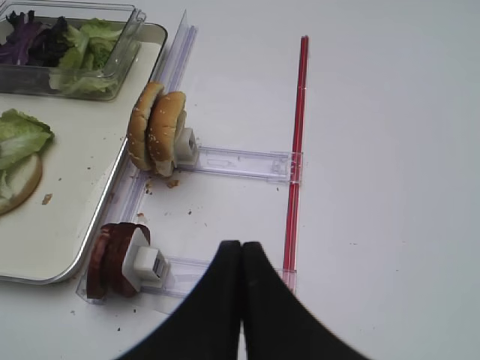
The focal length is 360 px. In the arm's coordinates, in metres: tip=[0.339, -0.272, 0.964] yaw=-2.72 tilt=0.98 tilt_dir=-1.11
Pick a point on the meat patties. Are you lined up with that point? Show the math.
Meat patties: at (112, 259)
Going straight down, the gripper lands at: (253, 347)
Offset right in the picture ≈ -0.104 m
Offset up in the picture ≈ 0.052 m
Picture right, in the arm's axes = (cos(yaw), sin(yaw)) = (cos(-2.72), sin(-2.72)) = (-0.912, -0.409)
Picture up, in the arm's axes = (-sin(yaw), cos(yaw)) = (0.409, -0.912)
Move = offset right × picture right + offset up × picture up = -0.104 × (-0.912, -0.409) + 0.052 × (0.409, -0.912) = (0.116, -0.005) m
Goal = tip + move = (0.339, -0.272) + (0.116, -0.005) = (0.455, -0.277) m
Length of the move = √(0.116² + (-0.005)²) = 0.116 m
Lined up (within 0.02 m)? 0.116 ≥ 0.02, so no
